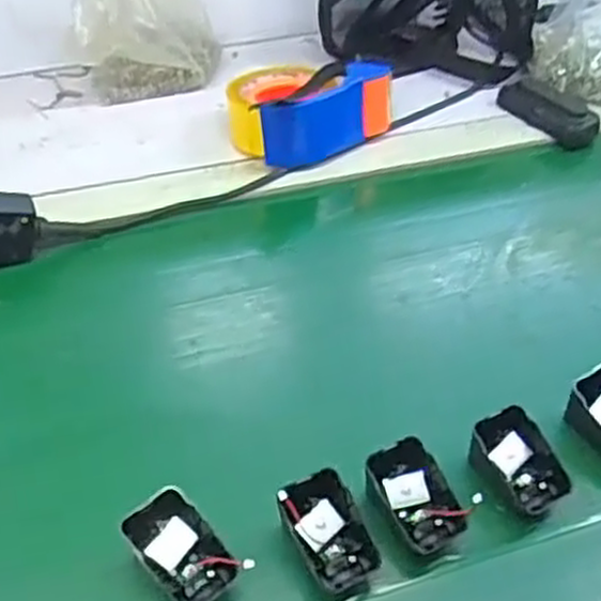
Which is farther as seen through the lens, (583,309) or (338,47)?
(338,47)

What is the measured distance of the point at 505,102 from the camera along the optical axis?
0.884 metres

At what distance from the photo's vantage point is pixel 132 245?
730mm

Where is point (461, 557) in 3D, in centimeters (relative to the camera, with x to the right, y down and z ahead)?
(10.3, 16.4, 50.2)

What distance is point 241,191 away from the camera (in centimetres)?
77.4

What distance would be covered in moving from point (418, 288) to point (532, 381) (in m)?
0.123

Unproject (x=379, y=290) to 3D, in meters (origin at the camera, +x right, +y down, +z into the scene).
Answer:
(0.067, -0.008, 0.693)

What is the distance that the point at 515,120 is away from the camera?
860 millimetres

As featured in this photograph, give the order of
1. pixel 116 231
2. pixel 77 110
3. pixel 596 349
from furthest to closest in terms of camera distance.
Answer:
pixel 77 110 > pixel 116 231 > pixel 596 349

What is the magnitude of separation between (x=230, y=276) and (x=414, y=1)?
1.581 ft

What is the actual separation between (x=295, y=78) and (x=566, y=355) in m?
0.385

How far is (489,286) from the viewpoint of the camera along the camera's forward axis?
2.247 ft

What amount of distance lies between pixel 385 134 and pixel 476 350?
10.96 inches

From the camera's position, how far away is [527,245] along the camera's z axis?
72.5cm

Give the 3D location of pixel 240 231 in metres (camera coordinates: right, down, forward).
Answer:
(-0.056, -0.064, 0.766)

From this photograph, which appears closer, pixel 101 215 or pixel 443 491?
pixel 443 491

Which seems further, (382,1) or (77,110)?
(382,1)

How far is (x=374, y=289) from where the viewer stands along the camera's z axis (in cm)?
69.3

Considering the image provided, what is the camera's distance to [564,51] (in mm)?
912

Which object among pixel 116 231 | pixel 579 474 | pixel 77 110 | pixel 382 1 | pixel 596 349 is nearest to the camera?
pixel 579 474

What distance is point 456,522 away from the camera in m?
0.502

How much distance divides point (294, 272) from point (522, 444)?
0.839ft

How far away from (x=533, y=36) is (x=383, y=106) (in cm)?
27.7
